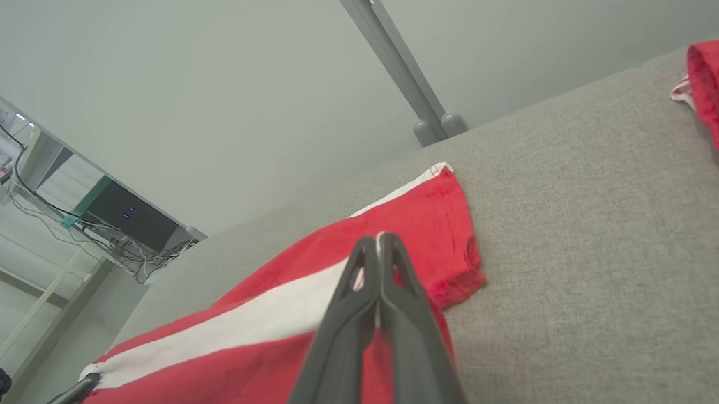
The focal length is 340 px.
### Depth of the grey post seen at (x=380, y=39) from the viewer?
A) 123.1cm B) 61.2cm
B) 61.2cm

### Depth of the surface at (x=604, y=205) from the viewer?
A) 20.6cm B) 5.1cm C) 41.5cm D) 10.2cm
A) 20.6cm

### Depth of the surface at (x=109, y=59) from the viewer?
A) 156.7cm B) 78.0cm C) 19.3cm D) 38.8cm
B) 78.0cm

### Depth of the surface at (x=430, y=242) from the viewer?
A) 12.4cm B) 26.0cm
B) 26.0cm

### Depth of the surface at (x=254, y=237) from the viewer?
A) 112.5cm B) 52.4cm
B) 52.4cm

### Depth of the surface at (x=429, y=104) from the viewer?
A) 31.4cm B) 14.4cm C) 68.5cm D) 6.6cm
C) 68.5cm

